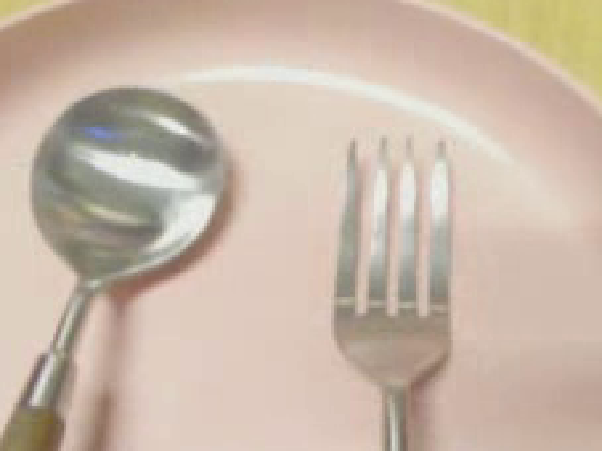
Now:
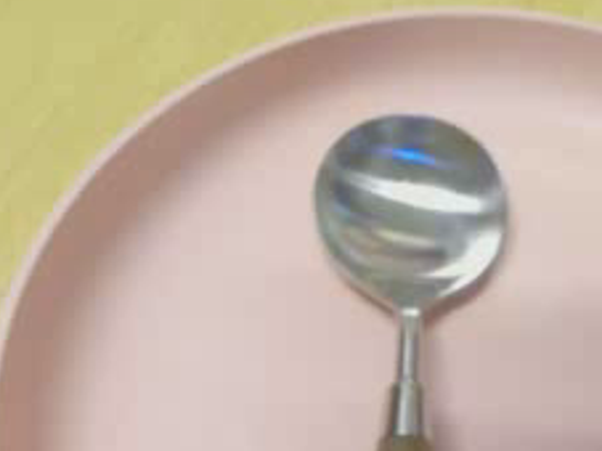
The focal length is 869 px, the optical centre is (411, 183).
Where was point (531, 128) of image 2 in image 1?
[266, 89]
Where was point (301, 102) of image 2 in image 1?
[37, 79]
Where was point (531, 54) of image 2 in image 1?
[258, 14]
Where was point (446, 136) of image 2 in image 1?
[162, 105]
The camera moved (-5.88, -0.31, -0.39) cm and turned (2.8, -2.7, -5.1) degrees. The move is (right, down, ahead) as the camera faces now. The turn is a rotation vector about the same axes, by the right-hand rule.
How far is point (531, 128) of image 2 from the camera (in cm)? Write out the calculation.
Same point in image 1: (266, 89)
Lens distortion: too large to triangulate
Depth ≈ 23.4 cm
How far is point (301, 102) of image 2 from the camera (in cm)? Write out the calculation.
Same point in image 1: (37, 79)
Lens distortion: too large to triangulate
Depth ≈ 22.0 cm
